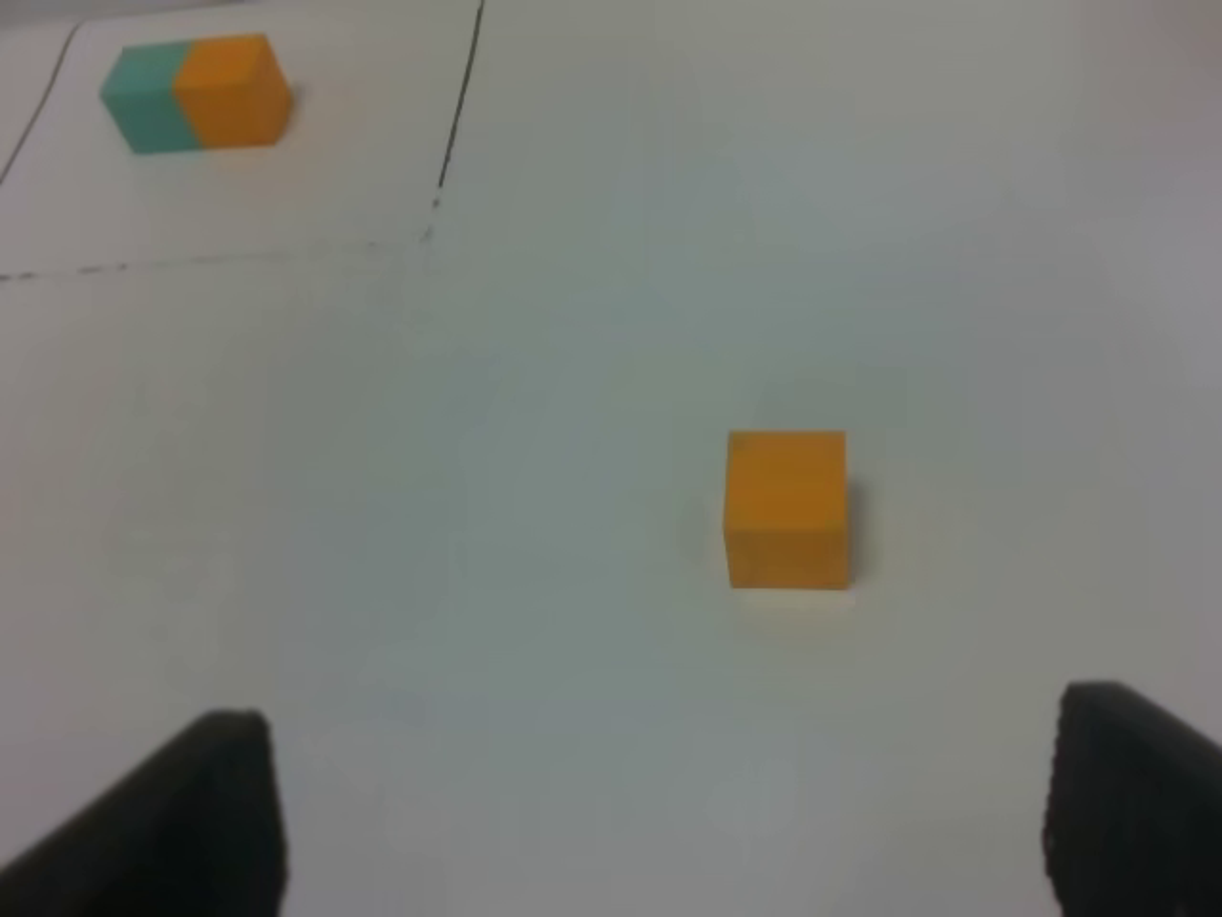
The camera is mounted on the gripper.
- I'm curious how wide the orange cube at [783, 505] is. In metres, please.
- Around 0.040 m
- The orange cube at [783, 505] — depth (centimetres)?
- Around 37.8 cm
